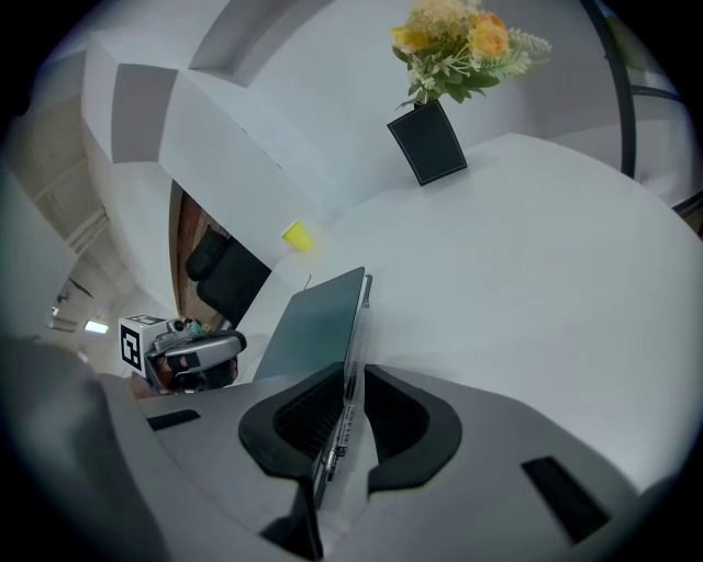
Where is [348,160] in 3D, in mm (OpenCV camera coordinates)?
(-14, -413, 478)

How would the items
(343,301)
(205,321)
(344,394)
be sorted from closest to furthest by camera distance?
(344,394) → (343,301) → (205,321)

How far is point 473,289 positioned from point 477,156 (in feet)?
0.947

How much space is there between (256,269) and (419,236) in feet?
2.757

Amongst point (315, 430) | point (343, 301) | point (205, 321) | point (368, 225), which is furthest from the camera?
point (205, 321)

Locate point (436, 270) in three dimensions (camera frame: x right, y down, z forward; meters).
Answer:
(0.073, -0.011, 0.134)

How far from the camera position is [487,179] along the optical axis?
159 millimetres

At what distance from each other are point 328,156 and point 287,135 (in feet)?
0.503

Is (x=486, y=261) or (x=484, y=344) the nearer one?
(x=484, y=344)

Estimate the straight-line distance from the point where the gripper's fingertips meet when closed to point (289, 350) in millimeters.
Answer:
80

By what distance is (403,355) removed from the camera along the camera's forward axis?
0.107 meters

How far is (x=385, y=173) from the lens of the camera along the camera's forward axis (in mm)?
490

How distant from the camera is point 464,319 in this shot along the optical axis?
0.311 ft

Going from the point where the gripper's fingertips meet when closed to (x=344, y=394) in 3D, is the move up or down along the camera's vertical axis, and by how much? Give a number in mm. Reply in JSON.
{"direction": "down", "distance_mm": 24}

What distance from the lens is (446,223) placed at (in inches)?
6.37

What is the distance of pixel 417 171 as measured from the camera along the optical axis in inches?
9.38

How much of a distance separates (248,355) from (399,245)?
319mm

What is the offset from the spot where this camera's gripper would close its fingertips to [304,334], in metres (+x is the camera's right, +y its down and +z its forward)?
(-0.042, -0.002, 0.053)

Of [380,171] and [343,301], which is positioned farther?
[380,171]

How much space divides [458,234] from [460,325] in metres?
0.095

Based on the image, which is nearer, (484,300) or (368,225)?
(484,300)

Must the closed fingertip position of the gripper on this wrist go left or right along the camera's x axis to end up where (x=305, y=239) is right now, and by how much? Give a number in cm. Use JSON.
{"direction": "left", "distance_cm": 12.3}

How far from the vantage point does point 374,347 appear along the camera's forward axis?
126mm

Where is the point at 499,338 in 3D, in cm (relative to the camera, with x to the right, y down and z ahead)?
(8.4, 3.2, 7.4)

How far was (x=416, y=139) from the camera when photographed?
0.648 feet

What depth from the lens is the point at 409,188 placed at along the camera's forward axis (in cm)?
28.6

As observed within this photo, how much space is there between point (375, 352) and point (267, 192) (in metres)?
0.518
